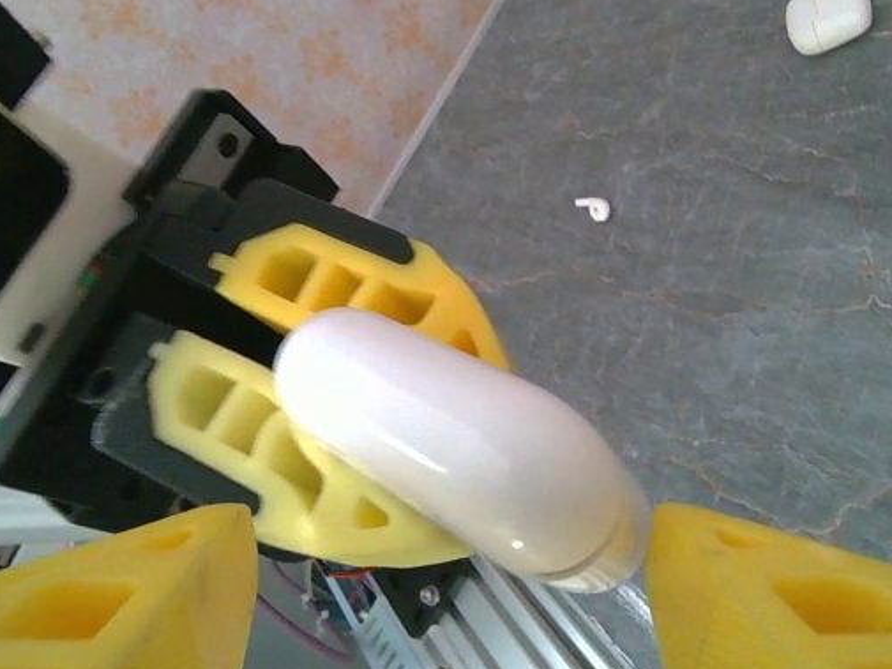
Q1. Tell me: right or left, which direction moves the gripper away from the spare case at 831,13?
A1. left

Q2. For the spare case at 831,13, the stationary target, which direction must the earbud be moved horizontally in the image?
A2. right

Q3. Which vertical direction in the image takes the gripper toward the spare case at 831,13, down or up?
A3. up

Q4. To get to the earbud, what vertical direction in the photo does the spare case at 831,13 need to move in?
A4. down

